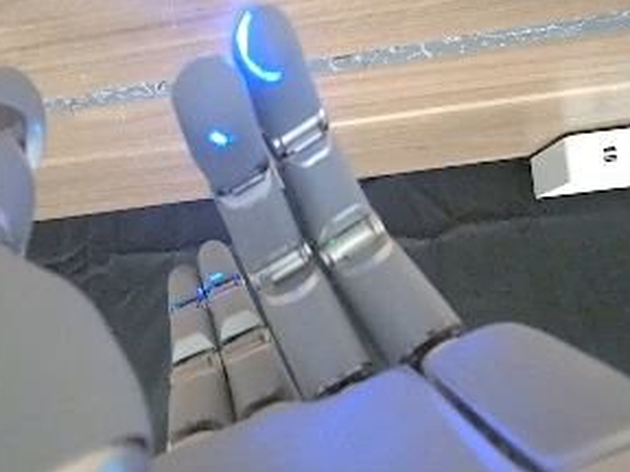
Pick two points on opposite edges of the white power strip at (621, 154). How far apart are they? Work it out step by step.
Real size ≈ 5.9 cm
Opposite edges: (618, 130), (625, 187)
Apparent size = √((625 − 618)² + (187 − 130)²) = 57 px
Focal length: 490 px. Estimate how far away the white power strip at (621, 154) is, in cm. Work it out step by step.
Distance = focal length × real size ÷ apparent size = 490 × 5.9 ÷ 57 = 50.7 cm
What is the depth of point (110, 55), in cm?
25.8
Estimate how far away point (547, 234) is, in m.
0.531
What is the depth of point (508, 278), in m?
0.531
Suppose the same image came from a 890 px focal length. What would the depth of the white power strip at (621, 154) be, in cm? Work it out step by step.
Distance = focal length × real size ÷ apparent size = 890 × 5.9 ÷ 57 = 92.1 cm
